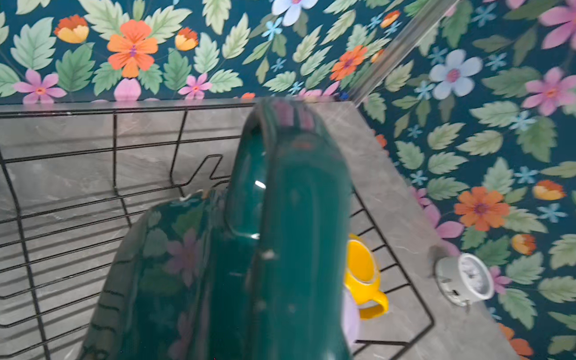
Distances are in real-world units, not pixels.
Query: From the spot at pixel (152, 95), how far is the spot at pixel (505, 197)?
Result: 703 mm
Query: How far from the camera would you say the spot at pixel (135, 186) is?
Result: 377 mm
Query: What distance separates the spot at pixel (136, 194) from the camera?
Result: 338 mm
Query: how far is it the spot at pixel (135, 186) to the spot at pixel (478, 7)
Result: 708 mm
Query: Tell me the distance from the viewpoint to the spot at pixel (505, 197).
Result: 700 mm
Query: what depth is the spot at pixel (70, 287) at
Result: 271 mm
